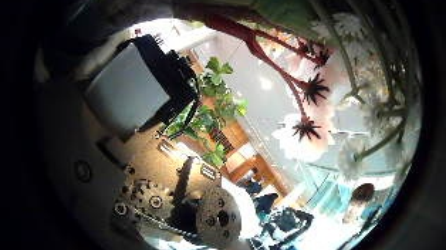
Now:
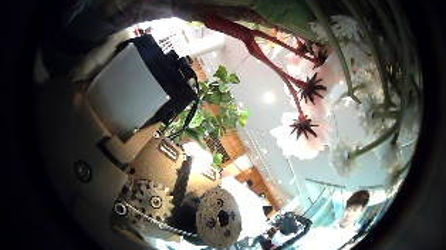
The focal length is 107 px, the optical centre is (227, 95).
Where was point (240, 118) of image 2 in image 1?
[238, 108]
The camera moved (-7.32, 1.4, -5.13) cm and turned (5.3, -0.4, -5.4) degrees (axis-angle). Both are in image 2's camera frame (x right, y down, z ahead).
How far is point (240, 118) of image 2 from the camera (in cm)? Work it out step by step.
In image 1: (238, 108)
Lens distortion: small
With the camera's turn undone = (238, 108) rotated by (-5.3, 0.4, 5.4) degrees = (237, 119)
Disparity in x = 237 − 240 = -3 px, too small to triangulate
Depth by eye ≈ 218.0 cm
